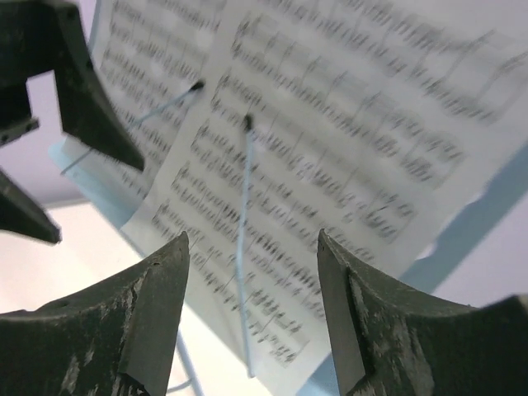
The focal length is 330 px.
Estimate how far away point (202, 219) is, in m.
0.288
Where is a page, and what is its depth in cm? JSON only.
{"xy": [388, 106], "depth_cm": 19.6}
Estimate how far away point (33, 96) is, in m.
0.705
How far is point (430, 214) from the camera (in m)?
0.195
